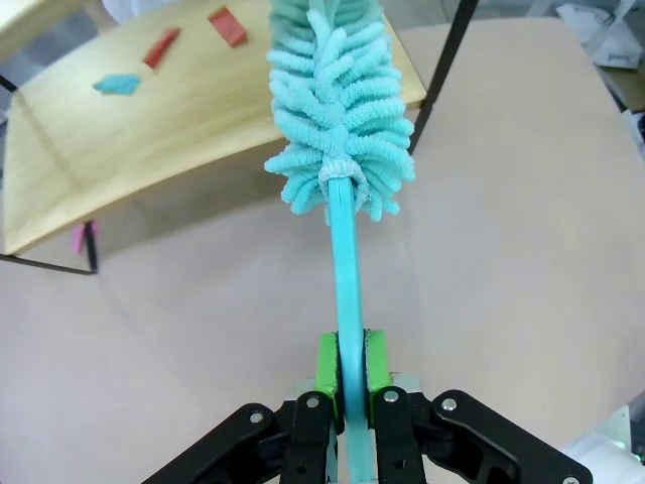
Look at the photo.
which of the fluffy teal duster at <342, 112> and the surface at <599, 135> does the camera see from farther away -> The farther one is the surface at <599, 135>.
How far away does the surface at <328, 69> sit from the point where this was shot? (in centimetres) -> I'd say 13.2 cm.
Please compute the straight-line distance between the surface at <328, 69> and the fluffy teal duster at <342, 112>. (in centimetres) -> I'd say 1.9 cm.
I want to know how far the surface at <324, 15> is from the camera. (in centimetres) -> Around 13.0 cm.
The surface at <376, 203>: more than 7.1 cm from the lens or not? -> Yes
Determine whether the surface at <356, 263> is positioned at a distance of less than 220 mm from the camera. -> Yes
